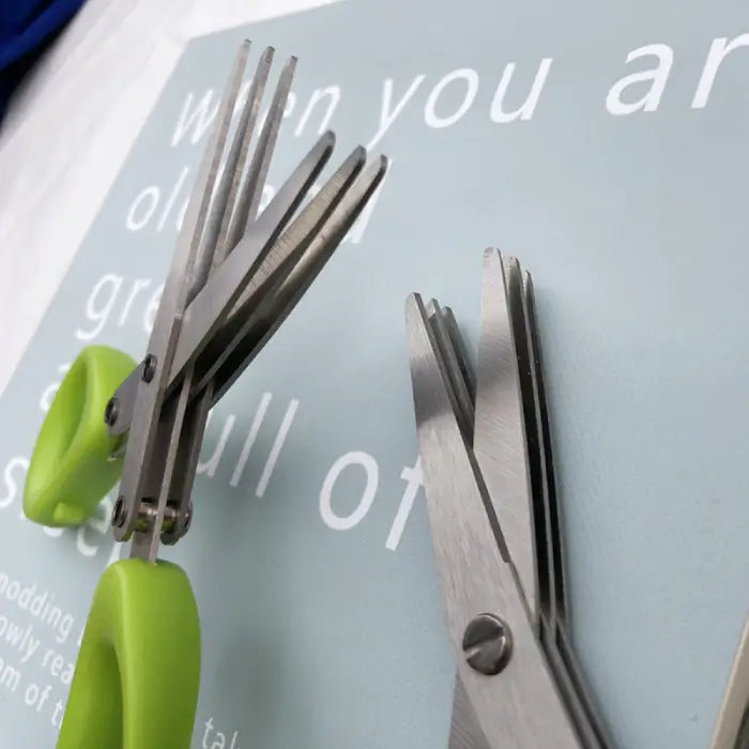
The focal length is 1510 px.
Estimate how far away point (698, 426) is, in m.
0.29
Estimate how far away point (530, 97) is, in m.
0.36
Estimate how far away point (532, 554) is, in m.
0.29
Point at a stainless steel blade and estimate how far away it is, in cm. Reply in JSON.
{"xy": [173, 316], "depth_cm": 34.3}
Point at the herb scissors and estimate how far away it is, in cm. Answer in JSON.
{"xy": [508, 531], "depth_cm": 28.9}
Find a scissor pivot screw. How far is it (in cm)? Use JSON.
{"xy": [487, 644], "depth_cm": 28.0}
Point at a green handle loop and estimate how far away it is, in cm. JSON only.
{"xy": [75, 442], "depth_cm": 37.5}
